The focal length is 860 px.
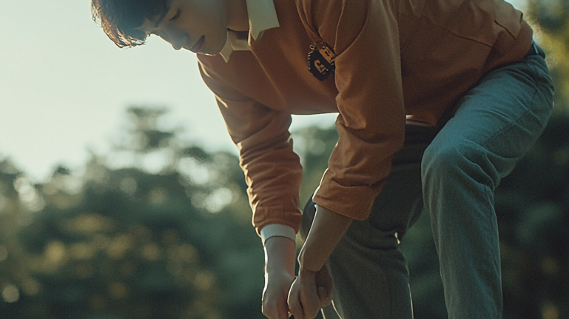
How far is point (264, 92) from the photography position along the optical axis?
288 centimetres

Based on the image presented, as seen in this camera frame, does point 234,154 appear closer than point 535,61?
No

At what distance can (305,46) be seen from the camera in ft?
8.70

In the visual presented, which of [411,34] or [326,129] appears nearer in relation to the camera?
[411,34]

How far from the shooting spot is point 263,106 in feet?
9.91

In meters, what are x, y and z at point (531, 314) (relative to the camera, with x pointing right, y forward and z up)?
(7.22, 25.93, -4.56)

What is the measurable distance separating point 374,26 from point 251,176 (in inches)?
33.1

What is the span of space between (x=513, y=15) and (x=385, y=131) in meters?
0.69

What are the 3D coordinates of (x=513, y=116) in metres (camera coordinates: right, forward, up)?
(0.65, 2.56, 0.12)

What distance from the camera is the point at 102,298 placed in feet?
89.2

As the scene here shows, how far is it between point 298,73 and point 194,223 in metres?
26.0

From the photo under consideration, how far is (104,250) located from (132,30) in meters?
26.2

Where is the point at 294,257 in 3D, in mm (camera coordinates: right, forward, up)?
(34, 2860, -326)

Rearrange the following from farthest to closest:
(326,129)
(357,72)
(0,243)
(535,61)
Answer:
(326,129) > (0,243) > (535,61) > (357,72)

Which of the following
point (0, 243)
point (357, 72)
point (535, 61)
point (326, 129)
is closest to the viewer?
point (357, 72)

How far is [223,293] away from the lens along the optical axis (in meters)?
27.6

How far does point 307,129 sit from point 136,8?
1243 inches

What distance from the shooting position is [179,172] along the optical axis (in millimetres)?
31652

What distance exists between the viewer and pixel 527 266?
25058 millimetres

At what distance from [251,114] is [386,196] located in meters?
0.54

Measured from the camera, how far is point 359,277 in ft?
9.36

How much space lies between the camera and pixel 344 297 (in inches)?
113

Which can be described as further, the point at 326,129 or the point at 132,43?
the point at 326,129
